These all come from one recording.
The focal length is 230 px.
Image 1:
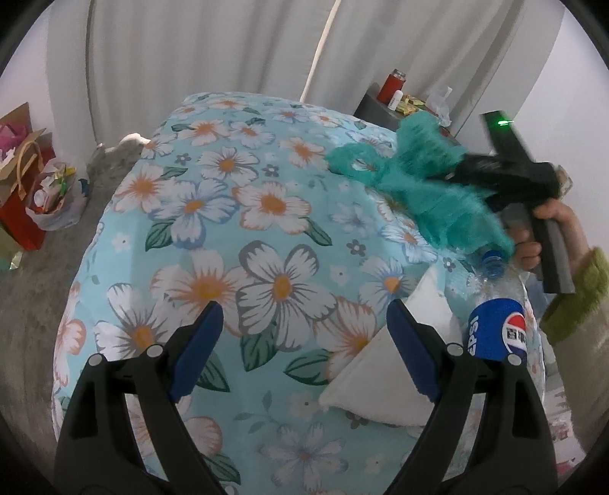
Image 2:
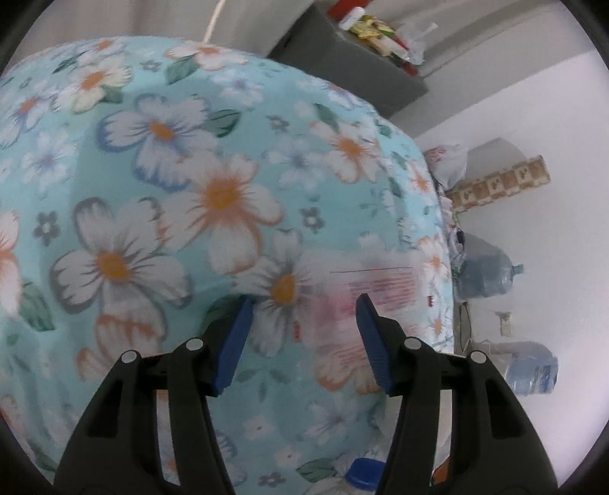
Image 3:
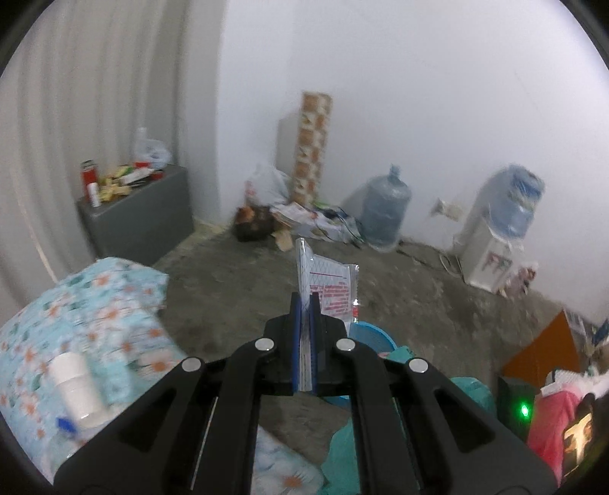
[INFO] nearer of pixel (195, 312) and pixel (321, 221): Pixel (195, 312)
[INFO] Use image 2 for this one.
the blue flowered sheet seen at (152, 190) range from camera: 0.093 m
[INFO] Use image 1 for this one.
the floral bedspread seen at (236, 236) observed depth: 0.169 m
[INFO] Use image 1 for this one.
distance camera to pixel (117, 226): 0.136 m
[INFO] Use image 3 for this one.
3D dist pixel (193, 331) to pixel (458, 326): 1.178 m
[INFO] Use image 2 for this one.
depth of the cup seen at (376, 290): 0.157 m
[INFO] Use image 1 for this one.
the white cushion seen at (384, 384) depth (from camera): 0.133 m
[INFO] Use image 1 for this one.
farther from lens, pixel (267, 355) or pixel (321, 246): Pixel (321, 246)
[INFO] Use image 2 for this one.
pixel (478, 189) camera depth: 1.064 m
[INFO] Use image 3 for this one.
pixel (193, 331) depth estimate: 0.786 m
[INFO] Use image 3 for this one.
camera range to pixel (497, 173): 0.984 m
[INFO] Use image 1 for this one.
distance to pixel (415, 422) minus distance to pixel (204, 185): -0.071 m
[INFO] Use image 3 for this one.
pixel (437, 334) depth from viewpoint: 0.869 m
